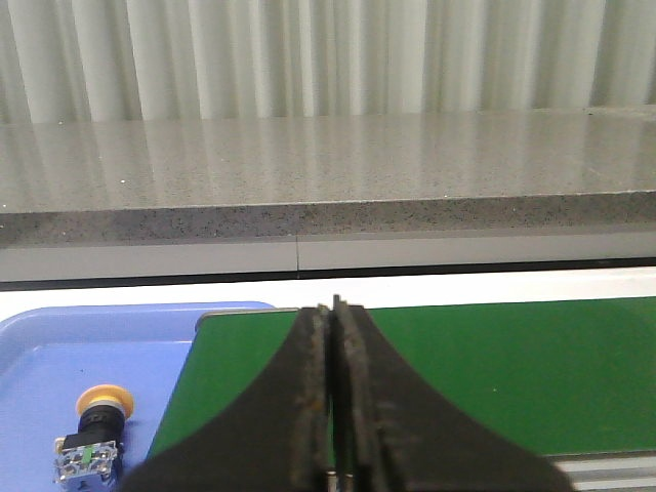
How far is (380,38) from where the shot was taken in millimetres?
1059

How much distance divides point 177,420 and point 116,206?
13.61 inches

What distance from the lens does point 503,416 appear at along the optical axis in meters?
0.28

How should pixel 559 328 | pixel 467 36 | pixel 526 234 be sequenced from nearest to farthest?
pixel 559 328 < pixel 526 234 < pixel 467 36

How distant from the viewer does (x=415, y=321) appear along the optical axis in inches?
14.82

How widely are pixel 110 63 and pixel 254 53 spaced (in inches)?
12.37

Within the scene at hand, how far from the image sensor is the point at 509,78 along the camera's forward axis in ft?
3.46

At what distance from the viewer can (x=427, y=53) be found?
105.1 centimetres

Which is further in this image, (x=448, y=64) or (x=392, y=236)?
(x=448, y=64)

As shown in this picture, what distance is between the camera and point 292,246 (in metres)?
0.59

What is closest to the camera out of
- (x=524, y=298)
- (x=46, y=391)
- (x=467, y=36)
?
(x=46, y=391)

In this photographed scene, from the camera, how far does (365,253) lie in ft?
1.96

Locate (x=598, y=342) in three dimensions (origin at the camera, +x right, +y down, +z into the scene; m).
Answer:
(0.183, 0.081, 0.345)

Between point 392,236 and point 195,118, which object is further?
point 195,118

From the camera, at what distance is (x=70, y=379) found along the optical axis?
43.4 cm

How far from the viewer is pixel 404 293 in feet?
1.83

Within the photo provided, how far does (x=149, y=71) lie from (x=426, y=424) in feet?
3.80

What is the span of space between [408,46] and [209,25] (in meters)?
0.41

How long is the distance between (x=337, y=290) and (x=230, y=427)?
509 millimetres

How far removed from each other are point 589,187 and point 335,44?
0.66 meters

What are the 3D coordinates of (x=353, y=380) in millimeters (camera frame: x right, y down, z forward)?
(4, 26, 83)

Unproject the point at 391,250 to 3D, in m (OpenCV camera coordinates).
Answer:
(0.074, 0.032, 0.595)

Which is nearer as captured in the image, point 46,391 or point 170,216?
point 46,391
